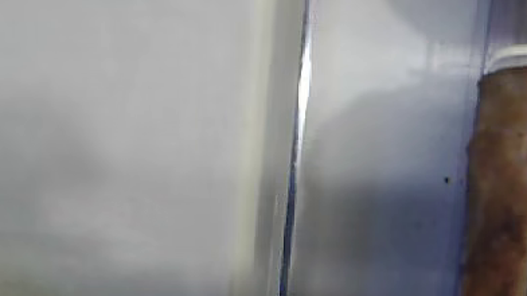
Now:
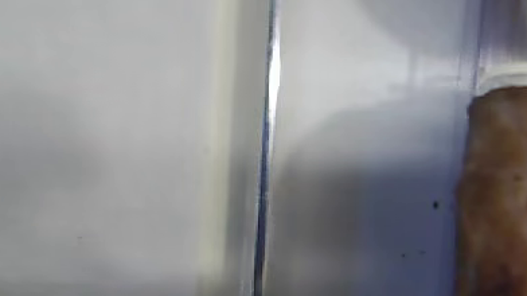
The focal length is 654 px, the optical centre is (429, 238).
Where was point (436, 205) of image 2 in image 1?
[447, 180]
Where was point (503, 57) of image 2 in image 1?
[510, 42]
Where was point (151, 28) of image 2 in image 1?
[198, 16]
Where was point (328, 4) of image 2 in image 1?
out of view
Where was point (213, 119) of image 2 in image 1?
[250, 97]
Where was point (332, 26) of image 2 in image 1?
[358, 16]
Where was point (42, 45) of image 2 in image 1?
[102, 28]
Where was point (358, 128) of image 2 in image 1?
[378, 109]
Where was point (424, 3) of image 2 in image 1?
out of view
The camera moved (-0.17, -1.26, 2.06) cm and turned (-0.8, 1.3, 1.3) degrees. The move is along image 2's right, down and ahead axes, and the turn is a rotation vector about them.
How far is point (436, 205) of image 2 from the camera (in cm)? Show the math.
Same point in image 1: (447, 180)
Lens distortion: small
Without the rotation = (447, 180) rotated by (0.8, -1.3, -1.3) degrees = (431, 171)
Disparity in y = 171 - 205 = -34 px
Pixels from centre = 171 - 238 = -67 px
Depth = (focal length × move down - pixels from centre × move ahead) / disparity = (654 × (-1.26) - (-67) × 2.06) / (-34) = (-824.04 - (-138.02)) / (-34) = -686.02 / (-34) = 20.2 cm
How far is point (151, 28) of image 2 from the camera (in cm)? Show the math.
Same point in image 1: (198, 16)
Lens distortion: small
Without the rotation = (198, 16) rotated by (0.8, -1.3, -1.3) degrees = (175, 9)
Disparity in x = 175 - 151 = 24 px
Pixels from centre = 175 - 429 = -254 px
Depth = (focal length × move right - pixels from centre × move ahead) / disparity = (654 × (-0.17) - (-254) × 2.06) / 24 = (-111.18 - (-523.24)) / 24 = 412.06 / 24 = 17.2 cm
